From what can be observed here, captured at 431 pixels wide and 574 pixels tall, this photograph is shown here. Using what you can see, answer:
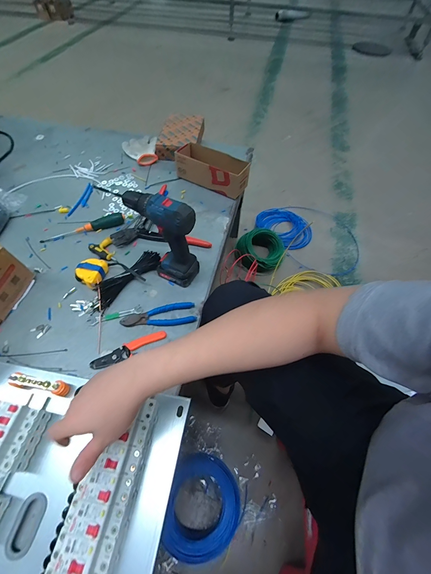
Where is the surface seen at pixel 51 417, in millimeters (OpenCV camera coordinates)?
(-290, 232, 470)

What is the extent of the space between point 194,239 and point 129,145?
0.536 m

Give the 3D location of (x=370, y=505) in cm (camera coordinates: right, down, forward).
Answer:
(21.5, 30.4, 36.8)

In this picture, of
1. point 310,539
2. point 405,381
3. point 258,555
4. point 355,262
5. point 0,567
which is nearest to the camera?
point 405,381

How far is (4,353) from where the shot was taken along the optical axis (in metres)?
0.546

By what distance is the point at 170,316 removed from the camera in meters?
0.593

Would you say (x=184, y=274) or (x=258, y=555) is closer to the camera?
(x=184, y=274)

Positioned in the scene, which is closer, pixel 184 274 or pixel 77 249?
pixel 184 274

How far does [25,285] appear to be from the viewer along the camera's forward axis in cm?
62.4

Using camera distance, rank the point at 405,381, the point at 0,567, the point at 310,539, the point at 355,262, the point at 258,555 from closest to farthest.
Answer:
the point at 405,381
the point at 0,567
the point at 310,539
the point at 258,555
the point at 355,262

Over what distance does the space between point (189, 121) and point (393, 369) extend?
1032 millimetres

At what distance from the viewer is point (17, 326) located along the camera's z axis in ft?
1.909

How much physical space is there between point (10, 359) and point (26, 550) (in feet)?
1.033

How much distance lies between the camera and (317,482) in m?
0.454

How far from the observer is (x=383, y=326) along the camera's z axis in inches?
11.33

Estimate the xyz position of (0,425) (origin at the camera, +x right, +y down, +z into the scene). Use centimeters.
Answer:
(-32.6, 21.0, 40.2)

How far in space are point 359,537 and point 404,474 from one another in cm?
11.3

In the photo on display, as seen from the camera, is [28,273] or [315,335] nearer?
[315,335]

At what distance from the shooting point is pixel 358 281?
1.233 metres

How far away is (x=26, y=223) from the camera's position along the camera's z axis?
30.15 inches

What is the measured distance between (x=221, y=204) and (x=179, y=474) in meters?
0.804

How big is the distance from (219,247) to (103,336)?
0.358 meters

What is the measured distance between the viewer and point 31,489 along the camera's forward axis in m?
0.414
